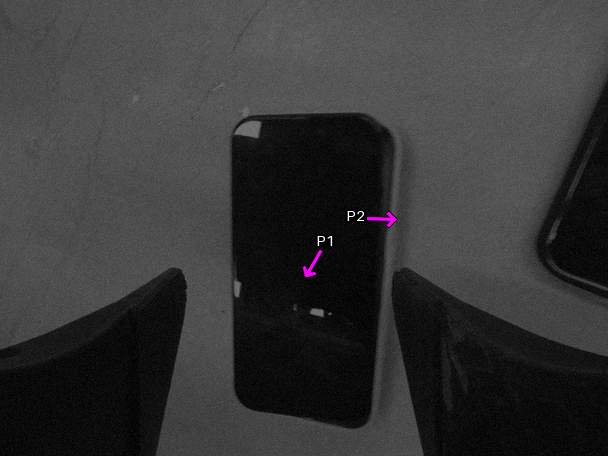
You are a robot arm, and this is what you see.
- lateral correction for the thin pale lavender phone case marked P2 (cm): right 4.9
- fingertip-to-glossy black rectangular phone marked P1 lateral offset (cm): right 0.8
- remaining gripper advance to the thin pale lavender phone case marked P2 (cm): 4.5
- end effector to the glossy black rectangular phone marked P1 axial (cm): 2.8
